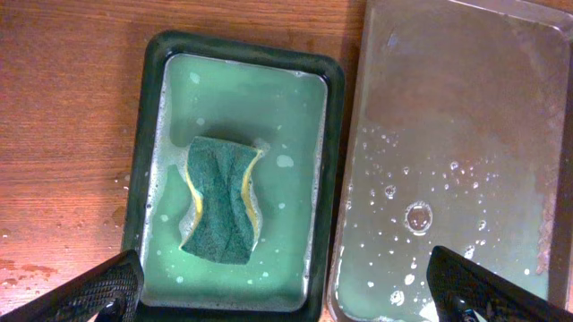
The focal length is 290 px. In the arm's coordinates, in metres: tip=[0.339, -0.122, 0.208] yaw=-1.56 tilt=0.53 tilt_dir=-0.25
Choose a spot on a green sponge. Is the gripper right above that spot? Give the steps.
Green sponge: pixel (221, 238)
Spot straight below the gripper: (256, 204)
Error right in the picture ≈ -0.033 m
Error up in the picture ≈ -0.029 m
Picture right, in the arm's axes = (cos(yaw), sin(yaw)) = (cos(-1.56), sin(-1.56)) = (0.011, -1.000)
Picture up, in the arm's axes = (-sin(yaw), cos(yaw)) = (1.000, 0.011)
Move = error right · picture right + error up · picture up = -0.033 · (0.011, -1.000) + (-0.029) · (1.000, 0.011) = (-0.029, 0.033) m
New position = tip + move = (0.339, -0.122) + (-0.029, 0.033) = (0.310, -0.089) m
Distance to move = √((-0.029)² + 0.033²) = 0.044 m
Lined up (within 0.02 m)? 0.044 ≥ 0.02, so no
